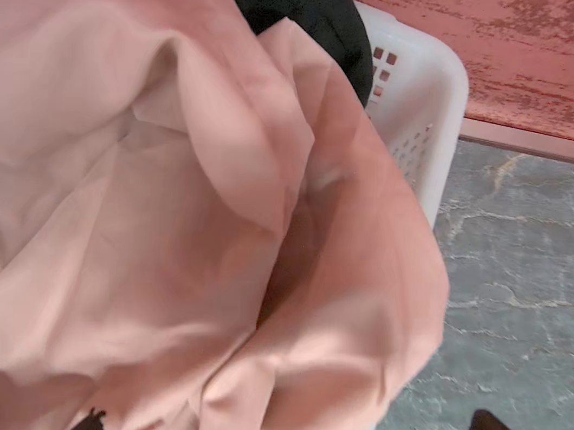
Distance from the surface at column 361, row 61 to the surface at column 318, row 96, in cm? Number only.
6.9
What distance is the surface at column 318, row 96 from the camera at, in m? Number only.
0.185
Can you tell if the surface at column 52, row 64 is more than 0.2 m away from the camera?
nope
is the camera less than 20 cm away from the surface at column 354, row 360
yep
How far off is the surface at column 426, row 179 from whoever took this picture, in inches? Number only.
8.8
